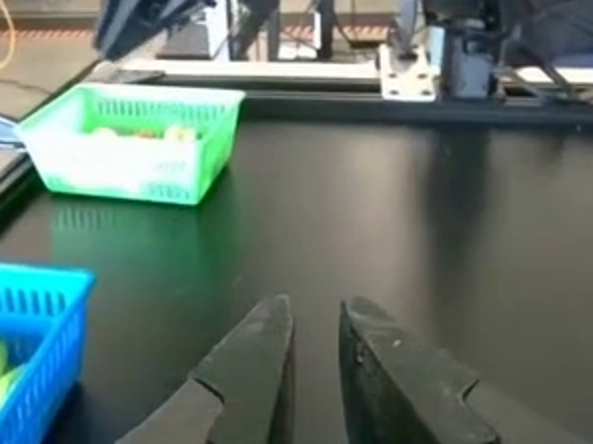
Q1. Which lies at a shorter distance from the camera: the point at (17, 425) or the point at (233, 31)?
A1. That would be the point at (17, 425).

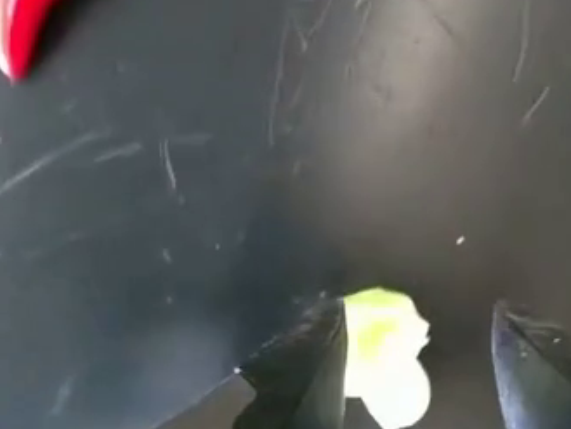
Q2. Which lies at a shorter distance from the camera: the point at (105, 301) or the point at (545, 325)?
A2. That would be the point at (545, 325).

